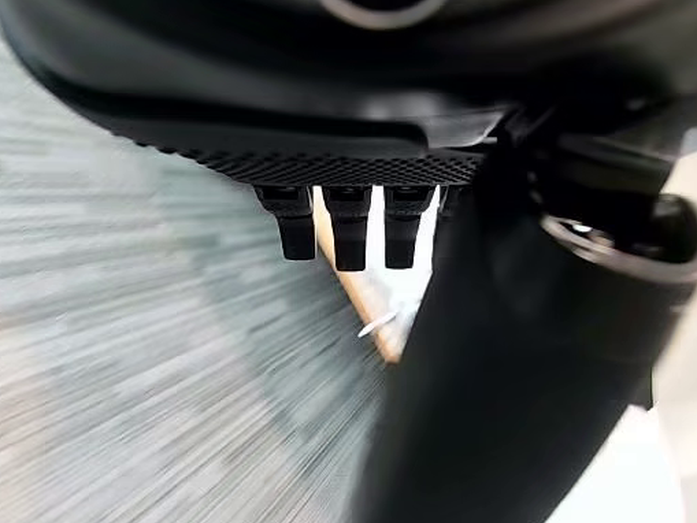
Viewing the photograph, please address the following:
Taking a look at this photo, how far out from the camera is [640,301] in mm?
52

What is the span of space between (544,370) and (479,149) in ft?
0.119

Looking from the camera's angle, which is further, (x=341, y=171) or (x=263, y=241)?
(x=263, y=241)

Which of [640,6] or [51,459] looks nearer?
[640,6]

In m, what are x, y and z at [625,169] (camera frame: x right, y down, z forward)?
(0.040, -0.013, 0.059)

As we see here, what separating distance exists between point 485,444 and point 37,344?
76.4 centimetres

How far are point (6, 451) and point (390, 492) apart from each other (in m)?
0.698

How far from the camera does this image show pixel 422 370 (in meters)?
0.069

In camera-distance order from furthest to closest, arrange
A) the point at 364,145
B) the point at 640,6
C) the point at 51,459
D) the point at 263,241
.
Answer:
the point at 263,241, the point at 51,459, the point at 364,145, the point at 640,6

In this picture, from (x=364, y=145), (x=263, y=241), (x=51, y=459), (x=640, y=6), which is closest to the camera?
(x=640, y=6)

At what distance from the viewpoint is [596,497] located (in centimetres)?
69.5

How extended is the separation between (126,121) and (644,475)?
3.031 ft

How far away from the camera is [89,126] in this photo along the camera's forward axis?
0.923 metres

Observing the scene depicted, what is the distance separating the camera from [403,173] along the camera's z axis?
85 millimetres

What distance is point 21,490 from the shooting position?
556 millimetres

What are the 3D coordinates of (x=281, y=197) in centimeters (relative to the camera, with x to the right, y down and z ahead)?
(-2.1, -2.0, 13.4)

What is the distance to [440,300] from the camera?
2.63 inches

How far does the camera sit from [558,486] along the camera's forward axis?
68 millimetres

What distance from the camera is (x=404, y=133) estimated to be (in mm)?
63

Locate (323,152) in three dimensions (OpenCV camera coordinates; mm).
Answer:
(-4, -19, 74)

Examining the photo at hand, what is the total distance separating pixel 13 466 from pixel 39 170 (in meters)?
0.505
